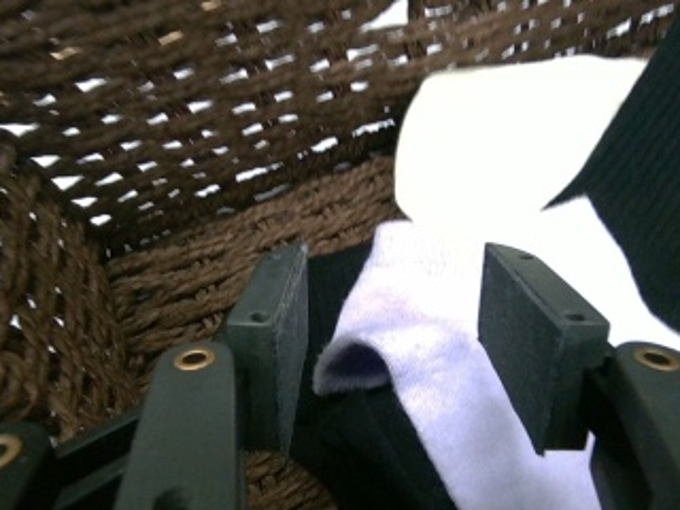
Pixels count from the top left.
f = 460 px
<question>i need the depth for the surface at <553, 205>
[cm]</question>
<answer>14.8 centimetres</answer>
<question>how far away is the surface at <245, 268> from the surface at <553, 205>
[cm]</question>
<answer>10.9 centimetres</answer>
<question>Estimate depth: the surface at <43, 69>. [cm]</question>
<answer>12.1 centimetres</answer>
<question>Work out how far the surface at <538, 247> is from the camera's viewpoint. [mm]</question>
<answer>140 millimetres</answer>
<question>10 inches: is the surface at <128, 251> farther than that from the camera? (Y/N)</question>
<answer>N</answer>
